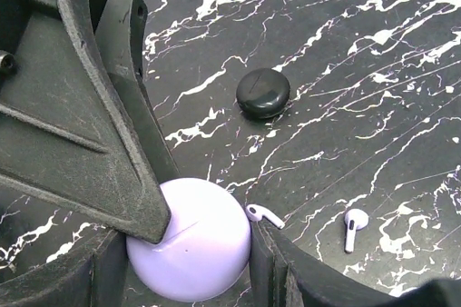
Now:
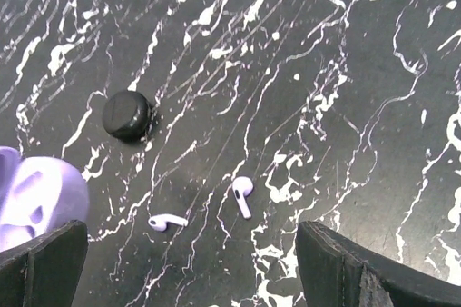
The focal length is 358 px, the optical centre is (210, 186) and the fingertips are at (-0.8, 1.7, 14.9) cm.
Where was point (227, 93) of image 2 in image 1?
[374, 121]
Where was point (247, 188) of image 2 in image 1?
[361, 223]
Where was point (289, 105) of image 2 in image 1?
[435, 163]
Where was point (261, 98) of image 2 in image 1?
[409, 143]
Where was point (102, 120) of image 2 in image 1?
[236, 87]
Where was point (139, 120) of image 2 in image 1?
[274, 105]
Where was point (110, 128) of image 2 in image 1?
[243, 98]
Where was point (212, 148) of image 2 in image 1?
[337, 167]
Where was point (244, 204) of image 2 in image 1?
[352, 237]
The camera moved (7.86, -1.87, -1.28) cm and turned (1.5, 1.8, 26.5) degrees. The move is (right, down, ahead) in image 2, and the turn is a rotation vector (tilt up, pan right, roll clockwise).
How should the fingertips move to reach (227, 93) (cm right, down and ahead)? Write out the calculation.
Match in image 1: (374, 121)
Lens distortion: small
Without the rotation = (374, 121) rotated by (-1.5, -1.8, -26.5) degrees = (317, 69)
Parallax in x = 317 - 227 = 90 px
Pixels from centre = 317 - 210 = 107 px
Depth = (focal length × move right - pixels from centre × move ahead) / parallax = (358 × 7.86 - 107 × (-1.28)) / 90 = (2813.88 - (-136.96)) / 90 = 2950.84 / 90 = 32.8 cm
Right of the camera = (x - centre x) × depth / focal length = (227 - 210) × 32.8 / 358 = 1.6 cm
Down from the camera = (y - centre y) × depth / focal length = (93 - 186) × 32.8 / 358 = -8.5 cm
From the fingertips = (right, down, depth) - fingertips = (1.6, -8.5, 32.8) - (-0.8, 1.7, 14.9) = (2.4, -10.2, 17.9) cm
Would the fingertips close on that exact spot? no
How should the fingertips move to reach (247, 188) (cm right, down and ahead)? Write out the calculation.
Match in image 1: (361, 223)
Lens distortion: small
Without the rotation = (361, 223) rotated by (-1.5, -1.8, -26.5) degrees = (351, 164)
Parallax in x = 351 - 247 = 104 px
Pixels from centre = 351 - 210 = 141 px
Depth = (focal length × move right - pixels from centre × move ahead) / parallax = (358 × 7.86 - 141 × (-1.28)) / 104 = (2813.88 - (-180.48)) / 104 = 2994.36 / 104 = 28.8 cm
Right of the camera = (x - centre x) × depth / focal length = (247 - 210) × 28.8 / 358 = 3.0 cm
Down from the camera = (y - centre y) × depth / focal length = (188 - 186) × 28.8 / 358 = 0.2 cm
From the fingertips = (right, down, depth) - fingertips = (3.0, 0.2, 28.8) - (-0.8, 1.7, 14.9) = (3.8, -1.5, 13.9) cm
Would the fingertips close on that exact spot? no
